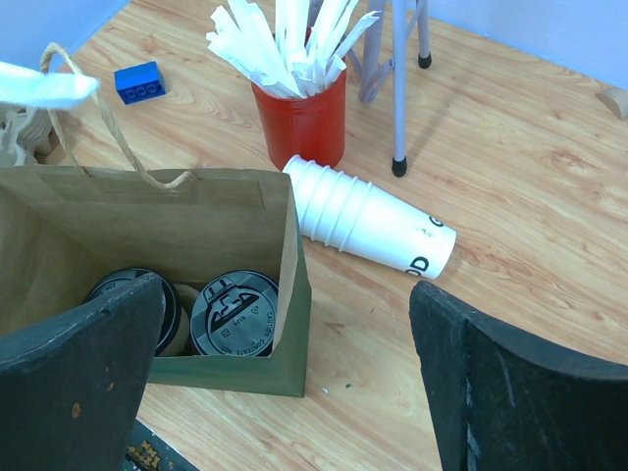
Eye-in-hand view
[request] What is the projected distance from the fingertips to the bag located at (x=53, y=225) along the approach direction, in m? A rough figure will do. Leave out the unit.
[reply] 0.14
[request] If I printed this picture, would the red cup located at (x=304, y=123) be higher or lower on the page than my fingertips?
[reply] Higher
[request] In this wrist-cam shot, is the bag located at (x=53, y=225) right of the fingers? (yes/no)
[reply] No
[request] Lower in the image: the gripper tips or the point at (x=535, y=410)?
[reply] The point at (x=535, y=410)
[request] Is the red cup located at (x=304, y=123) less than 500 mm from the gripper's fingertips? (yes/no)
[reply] Yes
